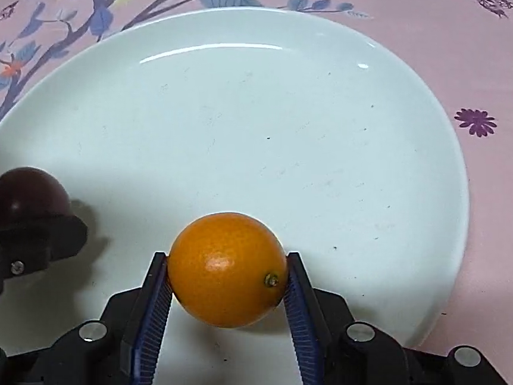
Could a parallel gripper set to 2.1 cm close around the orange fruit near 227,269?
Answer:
nope
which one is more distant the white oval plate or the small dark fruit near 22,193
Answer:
the white oval plate
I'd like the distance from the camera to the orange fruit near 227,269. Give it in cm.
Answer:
~10.1 cm
